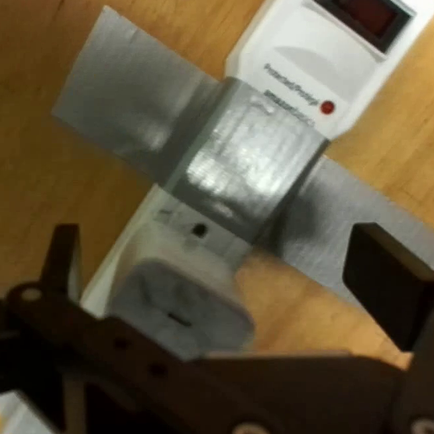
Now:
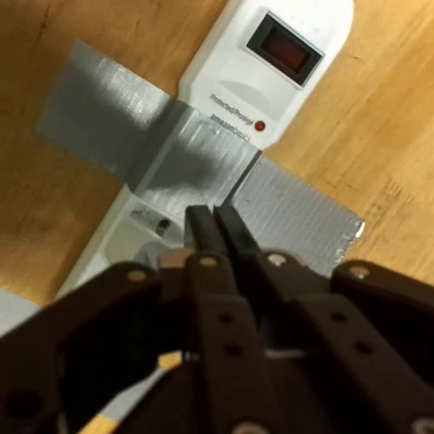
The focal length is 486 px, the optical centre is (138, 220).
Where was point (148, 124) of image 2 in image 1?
[184, 109]
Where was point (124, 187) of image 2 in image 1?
[154, 186]
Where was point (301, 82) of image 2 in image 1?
[383, 49]
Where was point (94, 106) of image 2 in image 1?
[122, 88]
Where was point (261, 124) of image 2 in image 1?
[329, 105]
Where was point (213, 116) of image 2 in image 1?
[267, 93]
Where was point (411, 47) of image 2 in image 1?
out of view
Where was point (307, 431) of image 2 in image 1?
on the gripper
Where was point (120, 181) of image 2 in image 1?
[149, 179]
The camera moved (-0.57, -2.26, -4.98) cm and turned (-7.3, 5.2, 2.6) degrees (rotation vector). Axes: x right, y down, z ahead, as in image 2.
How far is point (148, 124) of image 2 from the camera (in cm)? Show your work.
Match in image 1: (184, 109)
Lens distortion: small
Corrected for the turn = (184, 109) rotated by (7.3, -5.2, -2.6) degrees = (134, 41)
Disparity in y = 41 - 124 = -83 px
Pixels from centre = 41 - 220 = -179 px
Depth = (focal length * move down - pixels from centre * move ahead) / disparity = (486 * (-2.26) - (-179) * (-4.98)) / (-83) = (-1098.36 - 891.42) / (-83) = -1989.78 / (-83) = 24.0 cm
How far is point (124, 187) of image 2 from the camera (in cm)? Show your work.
Match in image 1: (154, 186)
Lens distortion: small
Corrected for the turn = (154, 186) rotated by (7.3, -5.2, -2.6) degrees = (107, 123)
Disparity in y = 123 - 187 = -64 px
Pixels from centre = 123 - 220 = -97 px
Depth = (focal length * move down - pixels from centre * move ahead) / disparity = (486 * (-2.26) - (-97) * (-4.98)) / (-64) = (-1098.36 - 483.06) / (-64) = -1581.42 / (-64) = 24.7 cm
